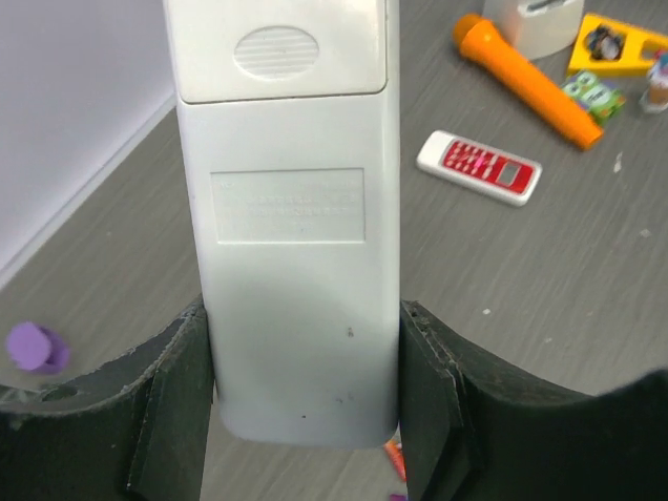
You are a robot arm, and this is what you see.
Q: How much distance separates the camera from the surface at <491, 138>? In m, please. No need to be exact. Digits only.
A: 0.55
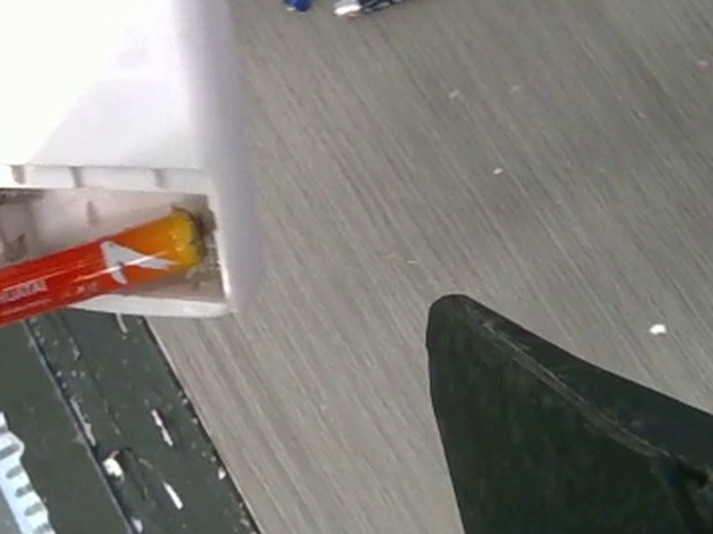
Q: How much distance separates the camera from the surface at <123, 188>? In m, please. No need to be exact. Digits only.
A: 0.14
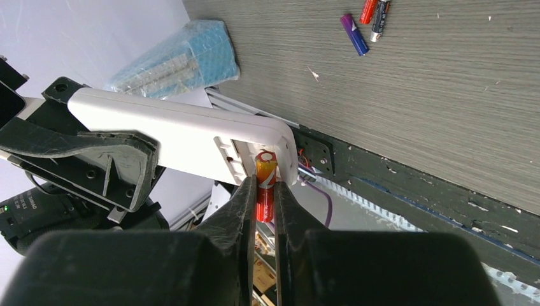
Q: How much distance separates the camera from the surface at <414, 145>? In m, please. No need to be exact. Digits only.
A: 0.31
